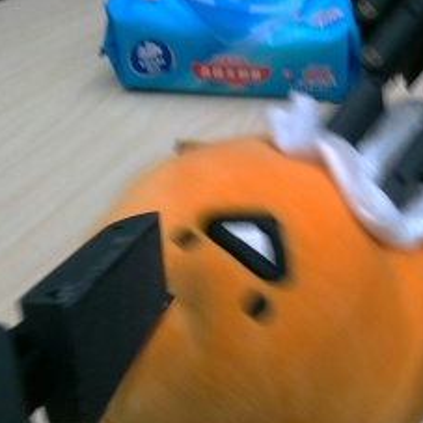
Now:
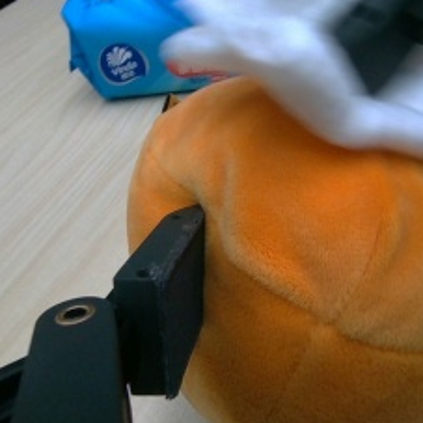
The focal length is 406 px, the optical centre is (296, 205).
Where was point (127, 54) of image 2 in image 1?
[158, 51]
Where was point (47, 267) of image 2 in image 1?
[63, 223]
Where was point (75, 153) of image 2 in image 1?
[93, 130]
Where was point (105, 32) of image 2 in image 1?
[142, 28]
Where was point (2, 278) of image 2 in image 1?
[17, 227]
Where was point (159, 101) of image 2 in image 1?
[176, 98]
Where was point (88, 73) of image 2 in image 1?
[115, 61]
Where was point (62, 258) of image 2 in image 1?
[78, 217]
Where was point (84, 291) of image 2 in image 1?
hidden
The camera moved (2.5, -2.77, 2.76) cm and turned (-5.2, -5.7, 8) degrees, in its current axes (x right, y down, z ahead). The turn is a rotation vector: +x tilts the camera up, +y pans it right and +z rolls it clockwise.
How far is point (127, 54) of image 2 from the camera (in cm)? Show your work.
In image 1: (158, 51)
Lens distortion: small
Without the rotation = (158, 51) rotated by (5.2, 5.7, -8) degrees = (175, 31)
Parallax in x = 175 − 127 = 48 px
Pixels from centre = 175 − 296 = -121 px
Depth = (focal length × move right − pixels from centre × move ahead) ÷ parallax = (406 × 2.5 − (-121) × 2.76) ÷ 48 = (1015 − (-333.96)) ÷ 48 = 1348.96 ÷ 48 = 28.1 cm
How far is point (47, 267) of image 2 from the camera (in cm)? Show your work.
In image 1: (63, 223)
Lens distortion: small
Without the rotation = (63, 223) rotated by (5.2, 5.7, -8) degrees = (116, 214)
Parallax in x = 116 − 47 = 69 px
Pixels from centre = 116 − 296 = -180 px
Depth = (focal length × move right − pixels from centre × move ahead) ÷ parallax = (406 × 2.5 − (-180) × 2.76) ÷ 69 = (1015 − (-496.8)) ÷ 69 = 1511.8 ÷ 69 = 21.9 cm
